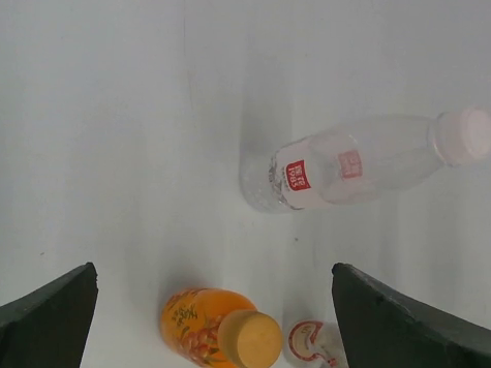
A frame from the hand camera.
A sideways reach starts at the white cap at column 465, row 136 and ends at the bottle at column 350, row 162. Which image direction is that, right or left?
=> left
In a horizontally flipped, selfie-style version of this photo, is the white cap at column 465, row 136 on the right or left?
=> left
Would rotating the camera to the right push the bottle at column 350, row 162 further from the centre of view?
=> no
